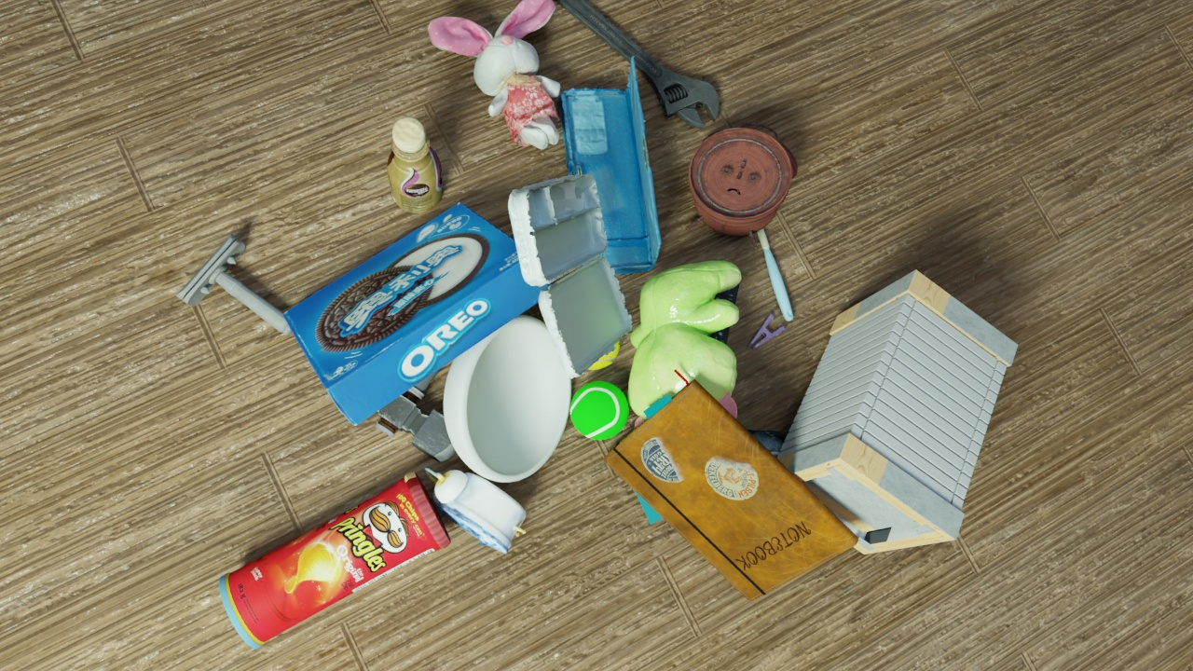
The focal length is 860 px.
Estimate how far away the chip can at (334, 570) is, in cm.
87.5
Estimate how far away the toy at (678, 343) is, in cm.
94.2
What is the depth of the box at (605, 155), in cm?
99.0
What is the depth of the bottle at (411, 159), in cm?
92.7
